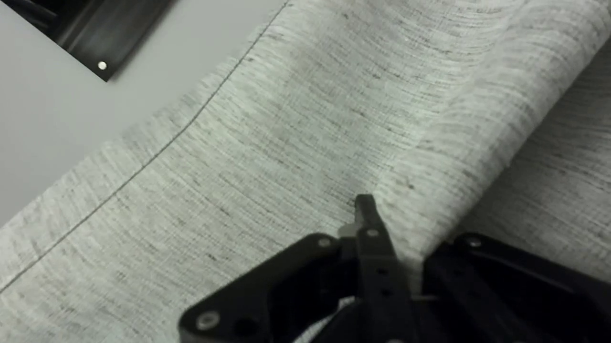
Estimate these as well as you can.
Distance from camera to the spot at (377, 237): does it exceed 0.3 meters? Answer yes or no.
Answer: No
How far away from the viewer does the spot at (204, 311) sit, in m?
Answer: Its depth is about 0.090 meters.
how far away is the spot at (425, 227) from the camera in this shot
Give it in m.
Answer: Somewhere near 0.117 meters.
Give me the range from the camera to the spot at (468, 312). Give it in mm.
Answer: Somewhere near 81 millimeters.
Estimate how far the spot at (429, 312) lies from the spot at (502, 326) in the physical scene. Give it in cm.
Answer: ~1.9 centimeters
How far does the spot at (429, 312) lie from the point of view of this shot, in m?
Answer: Looks like 0.091 meters.
